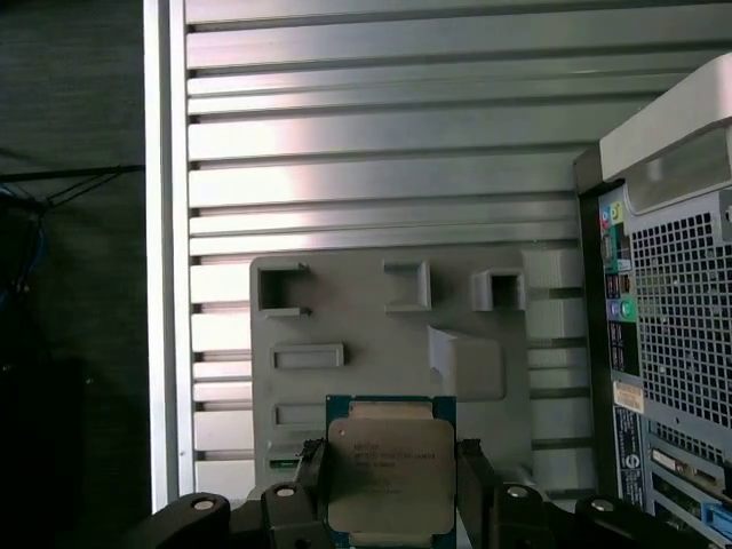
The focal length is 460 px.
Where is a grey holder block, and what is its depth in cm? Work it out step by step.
Location: (288, 357)
Endpoints: (271, 358), (343, 354)
Size in the image = sqrt((343 - 271)^2 + (358 - 354)^2) = 72 px
Real size: about 5.6 cm
Depth = focal length * real size / size in the image = 460 * 5.6 / 72 = 35.8 cm
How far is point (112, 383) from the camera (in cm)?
121.4
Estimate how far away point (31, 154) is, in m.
1.28
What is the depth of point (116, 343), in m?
1.22
